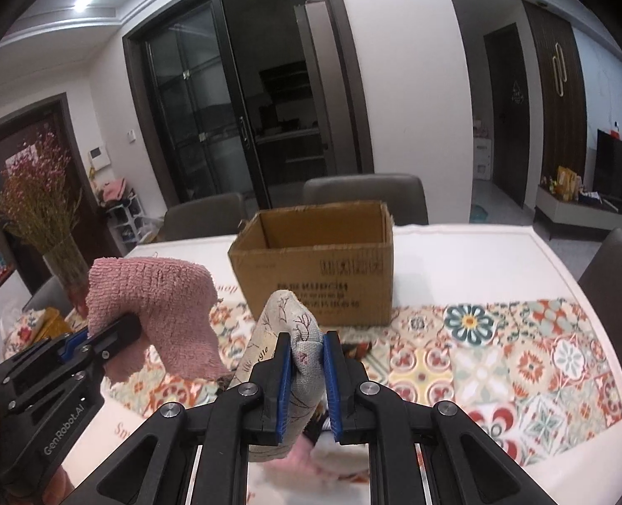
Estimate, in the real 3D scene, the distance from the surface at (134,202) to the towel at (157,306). 213.4 cm
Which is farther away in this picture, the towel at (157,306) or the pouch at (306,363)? the towel
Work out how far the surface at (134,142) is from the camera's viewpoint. 150.9 cm
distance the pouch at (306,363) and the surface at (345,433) 5.4 cm
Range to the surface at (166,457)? 3.9 cm
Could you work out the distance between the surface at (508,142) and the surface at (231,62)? 296.3 cm
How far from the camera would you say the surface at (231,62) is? 120.8 cm
